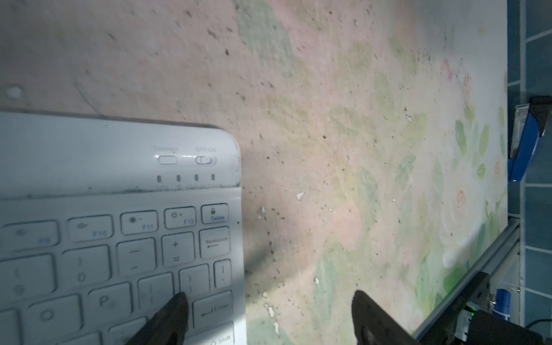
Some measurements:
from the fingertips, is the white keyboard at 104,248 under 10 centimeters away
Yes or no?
Yes

